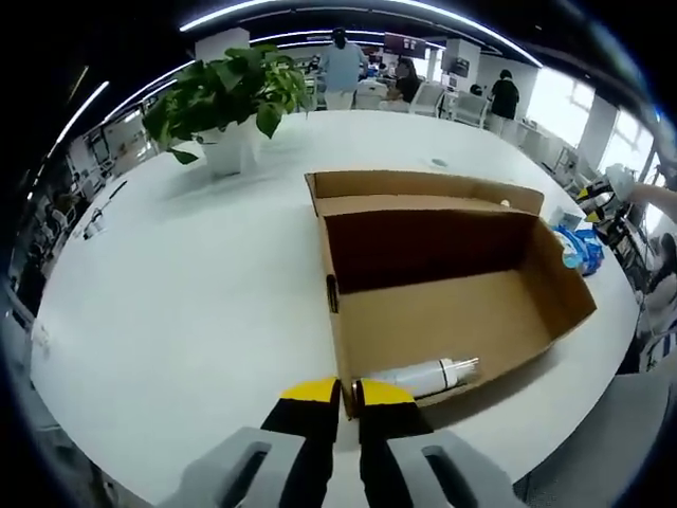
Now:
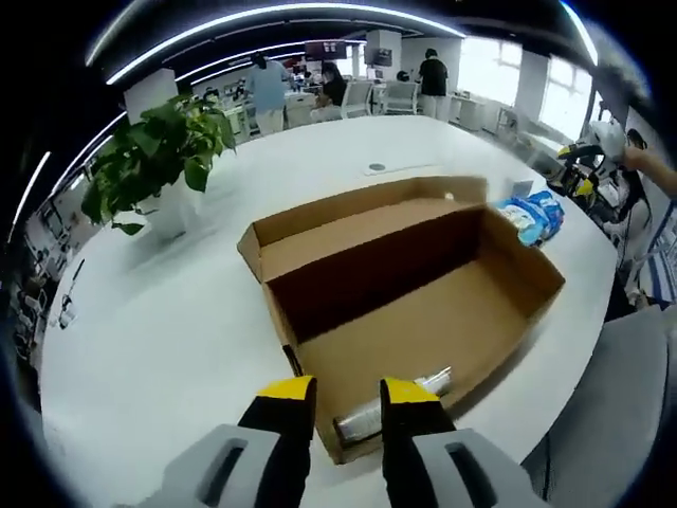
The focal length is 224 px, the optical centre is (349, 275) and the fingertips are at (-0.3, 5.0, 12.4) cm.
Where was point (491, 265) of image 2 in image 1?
[530, 282]
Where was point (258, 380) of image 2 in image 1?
[291, 323]
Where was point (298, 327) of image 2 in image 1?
[341, 277]
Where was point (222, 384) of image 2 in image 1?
[248, 316]
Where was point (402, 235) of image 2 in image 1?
[458, 217]
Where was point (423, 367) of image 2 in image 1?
[452, 352]
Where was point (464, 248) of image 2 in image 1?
[509, 256]
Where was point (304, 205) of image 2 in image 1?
[367, 171]
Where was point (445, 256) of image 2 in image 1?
[491, 256]
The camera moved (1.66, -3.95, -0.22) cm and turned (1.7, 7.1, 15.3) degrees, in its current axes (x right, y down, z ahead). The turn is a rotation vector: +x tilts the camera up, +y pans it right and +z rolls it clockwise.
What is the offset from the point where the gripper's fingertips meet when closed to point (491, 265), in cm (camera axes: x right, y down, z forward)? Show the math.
Same point in image 1: (530, 282)
Lens distortion: too large to triangulate
Depth: about 27.9 cm
Right of the camera: about 20.8 cm
Down from the camera: about -1.5 cm
From the fingertips = (right, down, depth) - fingertips = (20.8, -1.5, 27.9) - (-0.3, 5.0, 12.4) = (21.1, -6.5, 15.5) cm
If I closed now, would that point be between the fingertips? no
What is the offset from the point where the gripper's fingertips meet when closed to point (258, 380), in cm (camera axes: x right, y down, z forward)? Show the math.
Same point in image 1: (291, 323)
Lens distortion: too large to triangulate
Depth: about 21.4 cm
Right of the camera: about -10.0 cm
Down from the camera: about 11.6 cm
From the fingertips = (right, down, depth) - fingertips = (-10.0, 11.6, 21.4) - (-0.3, 5.0, 12.4) = (-9.7, 6.6, 9.0) cm
If I closed now, would that point be between the fingertips? no
